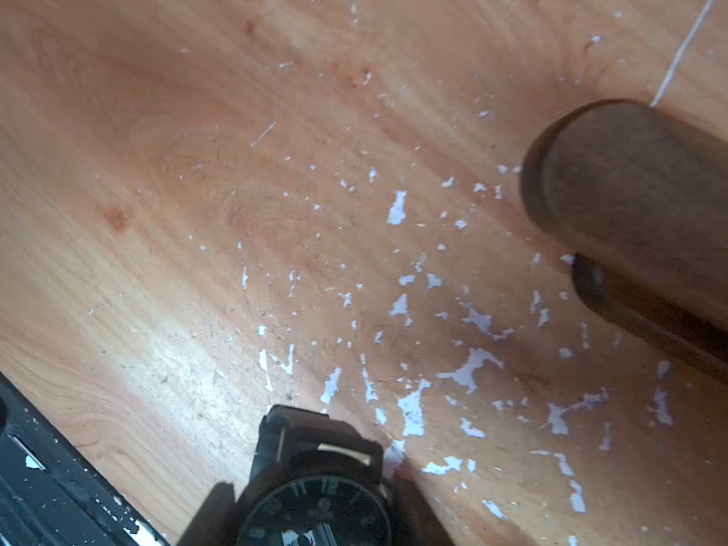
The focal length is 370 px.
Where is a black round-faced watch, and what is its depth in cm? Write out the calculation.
Pixel: (314, 545)
Opposite edges: (237, 502), (392, 537)
Size in the image = √((392 − 237)² + (537 − 502)²) = 159 px
Physical size ≈ 3.5 cm
Depth = focal length × physical size / size in the image = 370 × 3.5 / 159 = 8.1 cm
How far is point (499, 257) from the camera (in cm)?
15.9
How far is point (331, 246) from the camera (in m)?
0.16
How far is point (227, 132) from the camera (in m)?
0.16
